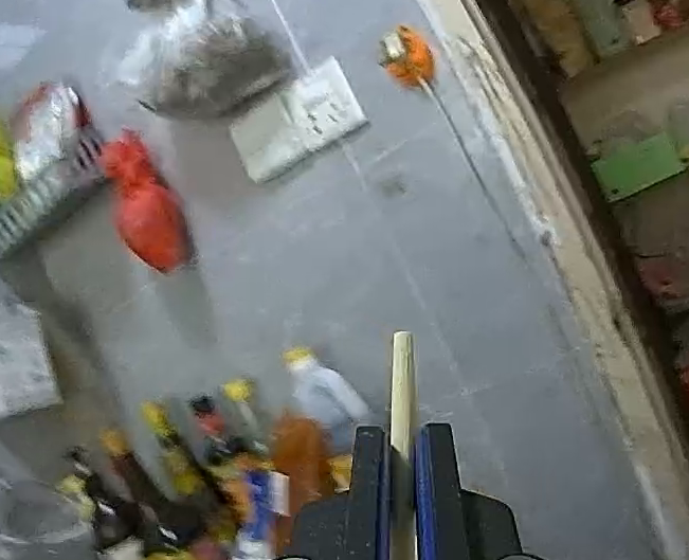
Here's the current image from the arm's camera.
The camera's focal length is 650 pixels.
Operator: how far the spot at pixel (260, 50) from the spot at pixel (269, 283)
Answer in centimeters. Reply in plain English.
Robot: About 29.7 centimeters apart.
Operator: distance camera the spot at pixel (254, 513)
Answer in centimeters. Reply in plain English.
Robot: Somewhere near 79.5 centimeters.
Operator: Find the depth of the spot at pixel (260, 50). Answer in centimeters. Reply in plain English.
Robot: Close to 73.9 centimeters.
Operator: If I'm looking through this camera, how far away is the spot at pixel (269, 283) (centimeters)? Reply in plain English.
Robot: 84.7 centimeters or so.
